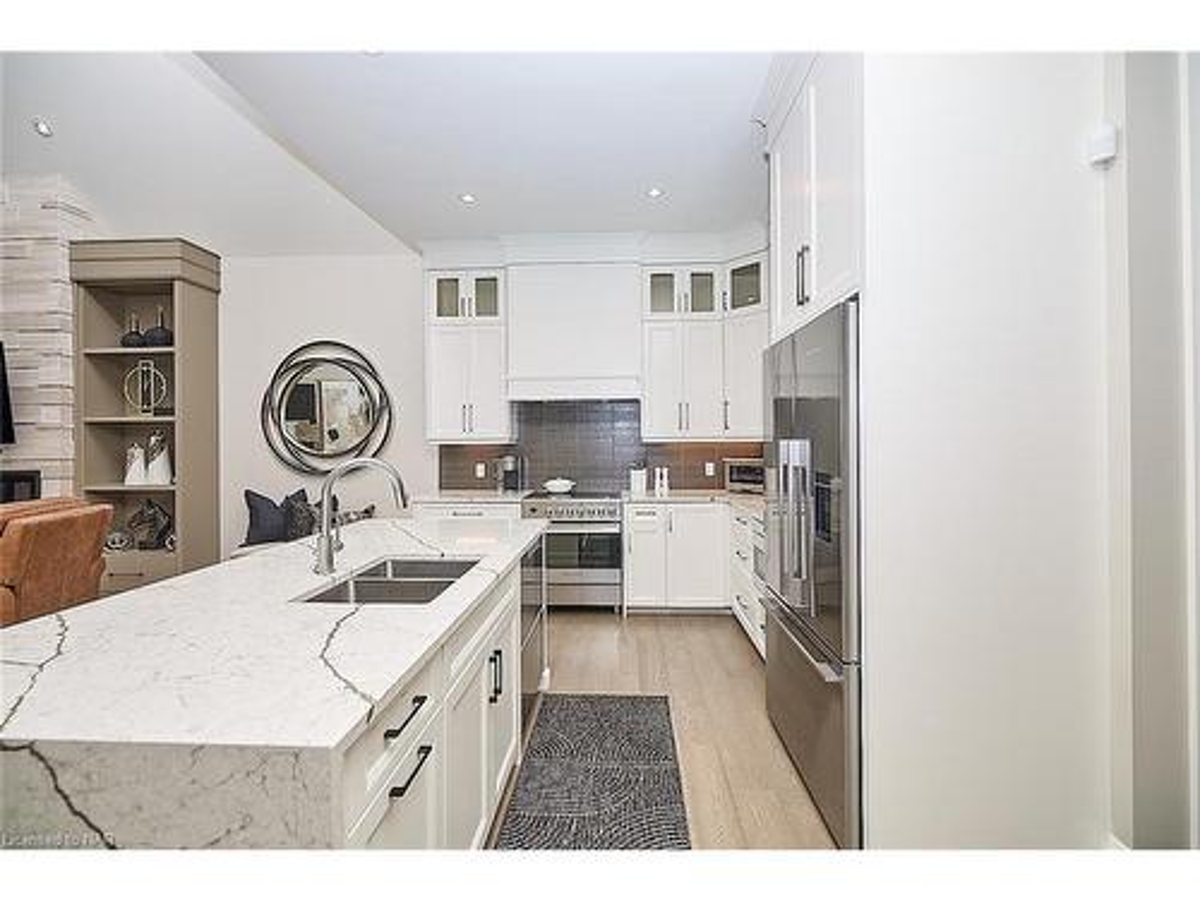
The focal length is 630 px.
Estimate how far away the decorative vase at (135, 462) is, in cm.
489.5
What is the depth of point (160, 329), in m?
4.900
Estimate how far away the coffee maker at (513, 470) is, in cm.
487.9
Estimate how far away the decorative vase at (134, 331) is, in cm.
484.8
